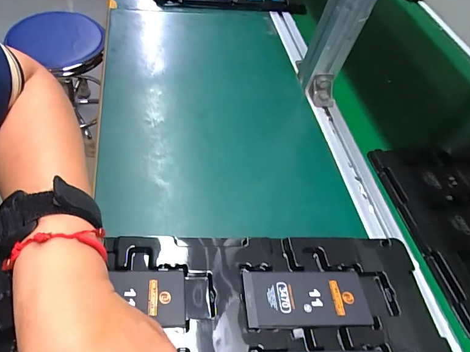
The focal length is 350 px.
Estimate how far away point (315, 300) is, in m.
0.278
